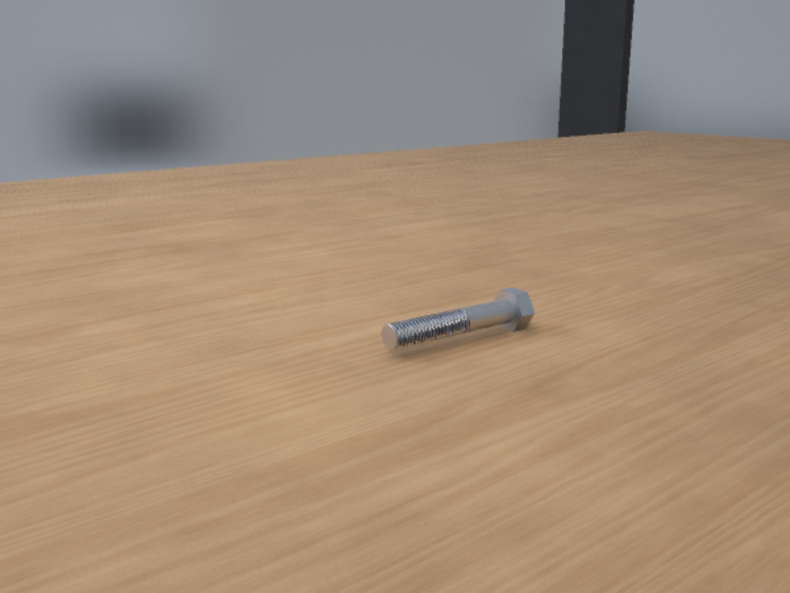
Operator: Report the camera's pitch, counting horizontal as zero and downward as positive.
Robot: 16 degrees
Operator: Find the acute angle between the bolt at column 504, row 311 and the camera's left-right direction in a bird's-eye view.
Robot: 36 degrees
